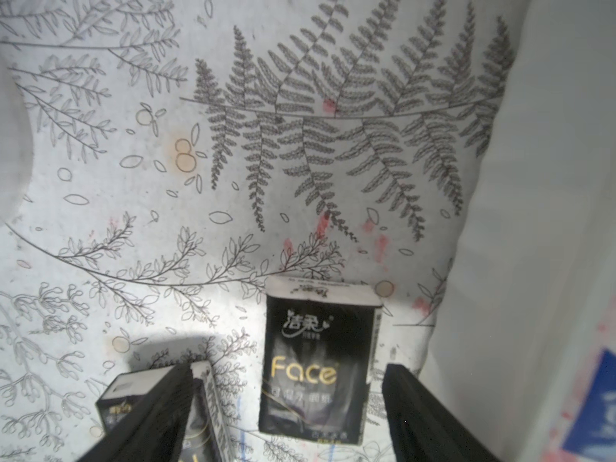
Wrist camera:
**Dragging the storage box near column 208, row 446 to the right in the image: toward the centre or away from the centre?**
toward the centre

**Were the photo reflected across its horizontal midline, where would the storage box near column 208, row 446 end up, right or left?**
left

